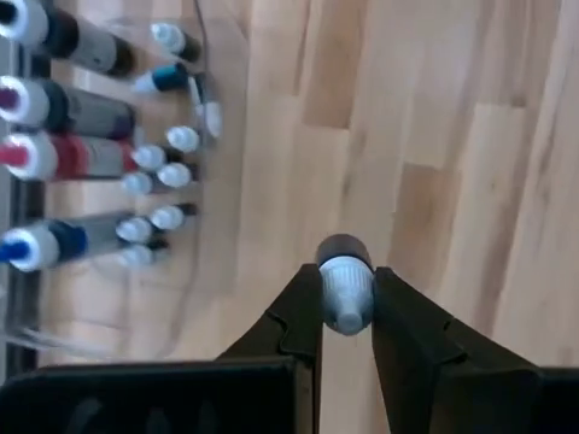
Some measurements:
Operator: Tell me the distance from the viewpoint to the spot at pixel column 533, row 199. (Unit: inches) Reply in plain English.
Robot: Roughly 10.6 inches.
Operator: From the spot at pixel column 403, row 356, how far is the spot at pixel column 60, row 295 (inches)? Reply in plain English.
Robot: Best guess: 15.7 inches.
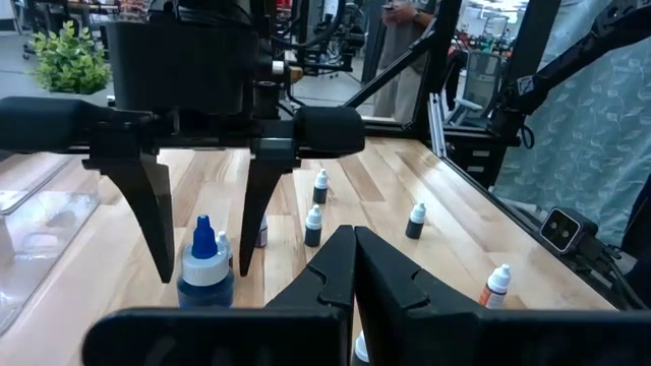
Operator: Tell me the distance from the viewpoint to the spot at pixel column 133, row 177. (Unit: inches) Reply in plain English.
Robot: Roughly 6.9 inches.
Operator: From the spot at pixel column 205, row 299, how far is the spot at pixel column 426, row 52 (inches)? Reply in plain English.
Robot: Best guess: 28.1 inches.
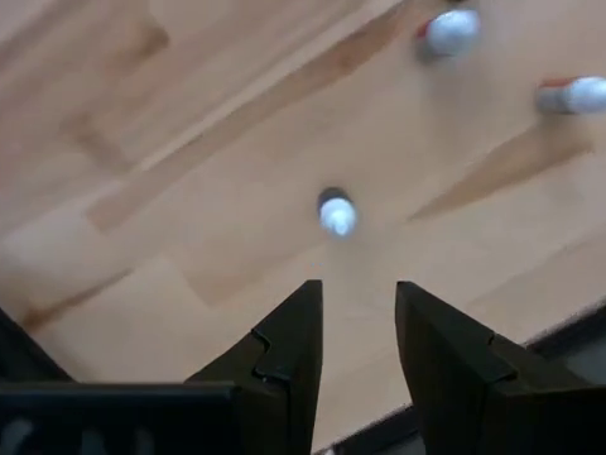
Operator: Tell me the distance from the viewpoint to the spot at pixel column 53, row 171. (Unit: inches) Reply in plain English.
Robot: Roughly 9.4 inches.
Operator: From the spot at pixel column 566, row 223, how far is the spot at pixel column 75, row 181 (inches)? Reply in plain English.
Robot: Best guess: 11.7 inches.
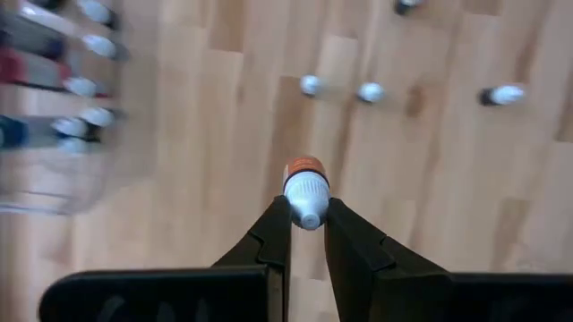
Operator: Tell me the distance from the viewpoint to the spot at pixel column 260, row 168. (Unit: inches) Reply in plain English.
Robot: Roughly 13.1 inches.
Operator: From the spot at pixel column 260, row 45, how far is the spot at pixel column 491, row 46 (inches)? Reply in plain English.
Robot: Best guess: 9.7 inches.
